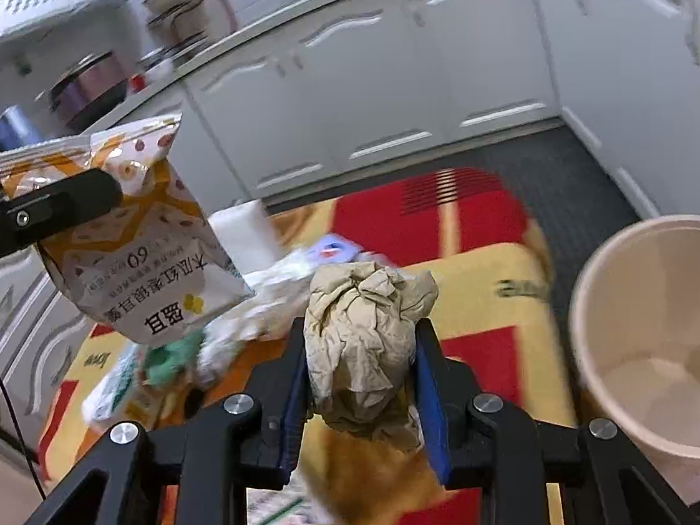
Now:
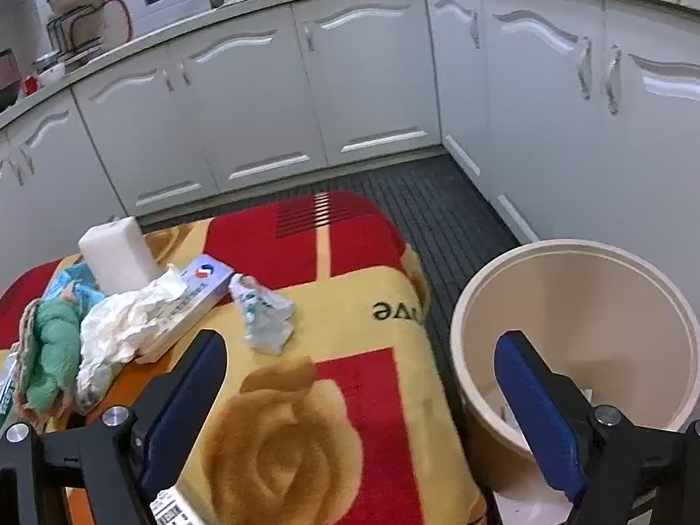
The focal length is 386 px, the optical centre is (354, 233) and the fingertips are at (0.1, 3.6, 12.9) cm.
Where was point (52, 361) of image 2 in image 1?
[175, 340]
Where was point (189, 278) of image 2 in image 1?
[315, 257]
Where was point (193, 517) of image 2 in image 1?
[306, 490]
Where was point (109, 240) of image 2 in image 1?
[234, 222]
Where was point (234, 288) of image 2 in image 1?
[361, 266]
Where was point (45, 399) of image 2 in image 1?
[167, 375]
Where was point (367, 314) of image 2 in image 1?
[491, 292]
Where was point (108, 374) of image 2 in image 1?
[231, 351]
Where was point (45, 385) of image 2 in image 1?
[167, 363]
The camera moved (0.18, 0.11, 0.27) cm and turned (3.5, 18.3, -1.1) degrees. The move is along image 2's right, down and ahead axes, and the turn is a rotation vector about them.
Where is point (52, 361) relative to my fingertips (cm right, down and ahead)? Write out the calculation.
In image 1: (175, 340)
Lens distortion: too large to triangulate
Estimated depth: about 22.3 cm
Right of the camera: about -23.9 cm
Down from the camera: about 10.2 cm
Offset = (right, down, depth) - fingertips = (-23.9, 10.2, 22.3) - (0.1, 3.6, 12.9) = (-24.0, 6.6, 9.4) cm
Between the fingers? no
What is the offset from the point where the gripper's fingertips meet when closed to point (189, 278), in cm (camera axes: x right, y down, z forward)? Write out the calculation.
In image 1: (315, 257)
Lens distortion: small
Corrected for the turn = (315, 257) rotated by (-3.5, -18.3, 1.1) degrees = (180, 282)
Disparity in x = 180 - 189 = -9 px, too small to triangulate
Estimated depth: about 32.3 cm
Right of the camera: about -14.9 cm
Down from the camera: about 4.0 cm
Offset = (right, down, depth) - fingertips = (-14.9, 4.0, 32.3) - (0.1, 3.6, 12.9) = (-15.0, 0.4, 19.4) cm
Between the fingers? no
